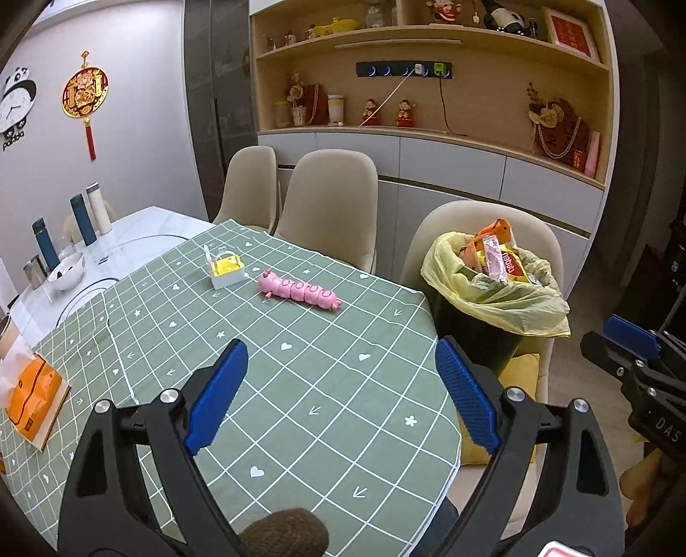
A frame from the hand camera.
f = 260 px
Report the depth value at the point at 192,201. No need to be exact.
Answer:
1888mm
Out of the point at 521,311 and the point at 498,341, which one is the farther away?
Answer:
the point at 498,341
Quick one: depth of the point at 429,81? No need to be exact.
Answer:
934mm
